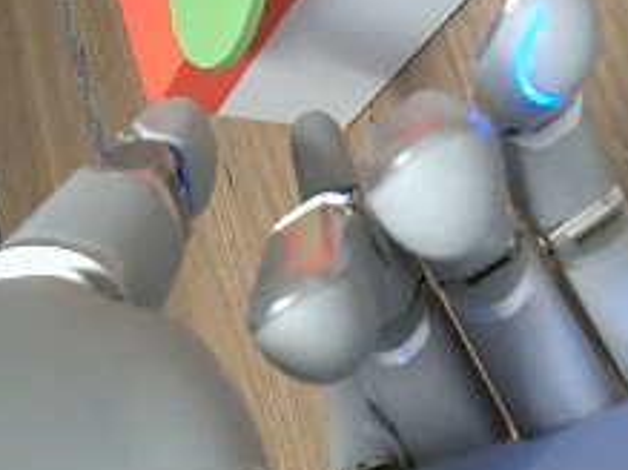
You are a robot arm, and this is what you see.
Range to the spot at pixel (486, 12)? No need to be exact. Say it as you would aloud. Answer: Twenty centimetres.
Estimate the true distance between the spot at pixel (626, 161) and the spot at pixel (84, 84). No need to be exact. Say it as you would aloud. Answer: Forty centimetres.
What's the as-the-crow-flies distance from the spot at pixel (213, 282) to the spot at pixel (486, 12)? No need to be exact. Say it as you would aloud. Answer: Twenty centimetres.
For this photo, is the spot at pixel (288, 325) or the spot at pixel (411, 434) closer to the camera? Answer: The spot at pixel (288, 325).
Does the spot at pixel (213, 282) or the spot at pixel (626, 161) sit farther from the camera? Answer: The spot at pixel (213, 282).
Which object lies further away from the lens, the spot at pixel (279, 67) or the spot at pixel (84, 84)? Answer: The spot at pixel (84, 84).
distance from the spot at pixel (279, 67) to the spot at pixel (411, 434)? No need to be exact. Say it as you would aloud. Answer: Fourteen centimetres.
